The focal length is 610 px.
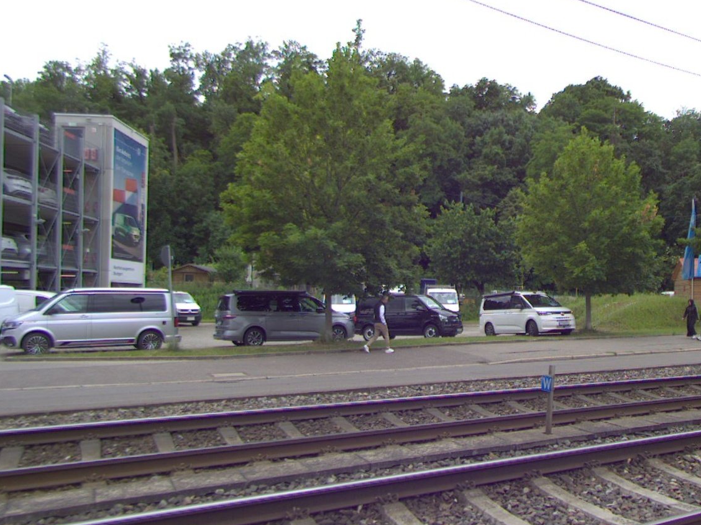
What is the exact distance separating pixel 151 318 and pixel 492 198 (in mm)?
60722

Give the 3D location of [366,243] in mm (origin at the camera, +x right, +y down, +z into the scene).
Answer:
(552, -572, 19209)

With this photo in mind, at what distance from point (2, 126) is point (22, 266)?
233 inches

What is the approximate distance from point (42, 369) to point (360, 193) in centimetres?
1011

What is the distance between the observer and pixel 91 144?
36.9 m

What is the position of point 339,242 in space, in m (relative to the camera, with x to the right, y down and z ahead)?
(-0.29, -0.62, 20.18)

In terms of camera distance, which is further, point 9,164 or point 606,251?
point 9,164

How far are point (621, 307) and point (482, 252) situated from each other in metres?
13.7

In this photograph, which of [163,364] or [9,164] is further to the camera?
[9,164]

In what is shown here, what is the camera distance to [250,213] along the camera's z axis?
63.2ft

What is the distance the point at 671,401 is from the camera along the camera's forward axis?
7.82 meters

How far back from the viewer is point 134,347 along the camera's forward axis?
18984 mm

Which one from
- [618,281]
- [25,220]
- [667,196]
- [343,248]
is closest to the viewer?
[343,248]

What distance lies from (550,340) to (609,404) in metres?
14.3

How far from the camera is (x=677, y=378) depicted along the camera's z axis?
993 centimetres

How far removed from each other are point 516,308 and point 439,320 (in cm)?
334

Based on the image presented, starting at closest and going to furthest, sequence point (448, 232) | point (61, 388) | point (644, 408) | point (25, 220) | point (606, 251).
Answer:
point (644, 408)
point (61, 388)
point (606, 251)
point (25, 220)
point (448, 232)

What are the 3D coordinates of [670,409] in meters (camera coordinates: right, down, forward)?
(3.85, 1.70, 6.86)

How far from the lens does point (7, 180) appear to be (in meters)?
30.1

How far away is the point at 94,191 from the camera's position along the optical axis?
36.9 metres

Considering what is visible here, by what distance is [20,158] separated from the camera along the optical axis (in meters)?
34.9

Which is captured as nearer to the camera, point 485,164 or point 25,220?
point 25,220

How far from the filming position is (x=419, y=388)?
8.73 metres
